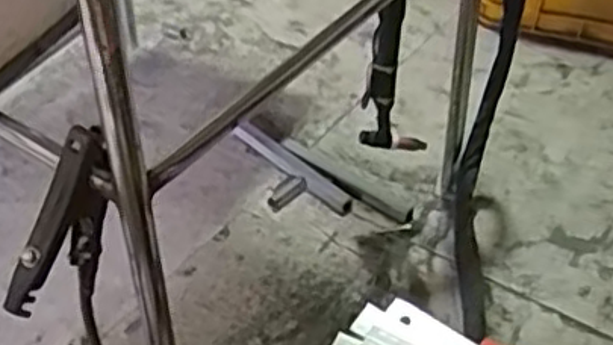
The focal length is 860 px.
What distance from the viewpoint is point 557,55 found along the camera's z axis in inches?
62.54

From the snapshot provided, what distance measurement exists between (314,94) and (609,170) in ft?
1.66

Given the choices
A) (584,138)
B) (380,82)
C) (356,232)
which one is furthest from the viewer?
(584,138)

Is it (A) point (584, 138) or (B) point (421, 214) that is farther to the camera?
(A) point (584, 138)

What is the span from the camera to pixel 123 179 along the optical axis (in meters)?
0.65

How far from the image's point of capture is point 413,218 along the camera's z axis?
1261mm

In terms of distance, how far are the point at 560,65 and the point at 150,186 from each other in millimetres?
1099

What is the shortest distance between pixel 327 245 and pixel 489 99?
302mm

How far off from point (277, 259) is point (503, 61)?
409mm

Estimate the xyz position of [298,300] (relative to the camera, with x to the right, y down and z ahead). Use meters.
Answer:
(-0.010, 0.169, 1.136)

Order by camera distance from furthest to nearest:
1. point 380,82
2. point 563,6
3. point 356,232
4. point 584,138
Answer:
point 563,6 > point 584,138 > point 356,232 > point 380,82

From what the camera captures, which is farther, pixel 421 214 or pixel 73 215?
pixel 421 214

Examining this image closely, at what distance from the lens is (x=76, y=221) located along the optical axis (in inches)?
27.32

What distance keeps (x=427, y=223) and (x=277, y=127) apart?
1.041ft

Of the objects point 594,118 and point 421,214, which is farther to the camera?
point 594,118

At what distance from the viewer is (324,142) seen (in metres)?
1.39

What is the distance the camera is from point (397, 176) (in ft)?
4.37

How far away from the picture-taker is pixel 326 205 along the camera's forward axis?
128.0cm

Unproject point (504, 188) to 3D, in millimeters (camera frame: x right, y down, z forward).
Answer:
(303, 25, 1314)

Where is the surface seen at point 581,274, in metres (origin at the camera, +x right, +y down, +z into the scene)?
(0.379, 0.141, 1.175)

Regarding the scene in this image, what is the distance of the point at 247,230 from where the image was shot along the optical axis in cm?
122.2

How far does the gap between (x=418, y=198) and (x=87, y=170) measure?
0.71 meters

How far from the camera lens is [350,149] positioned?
4.496ft
